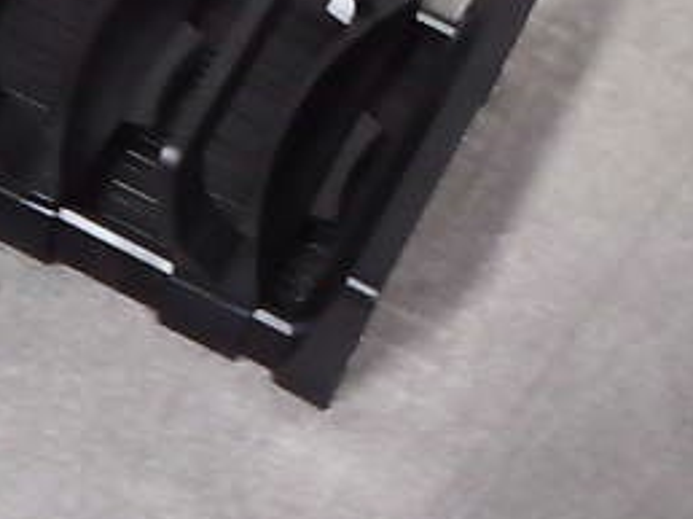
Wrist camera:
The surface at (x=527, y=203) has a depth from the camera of 35.2 cm.
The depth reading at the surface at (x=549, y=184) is 35.5 cm.
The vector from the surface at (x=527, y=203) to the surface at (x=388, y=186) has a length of 8.0 cm.
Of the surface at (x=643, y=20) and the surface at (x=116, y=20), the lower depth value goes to the surface at (x=116, y=20).
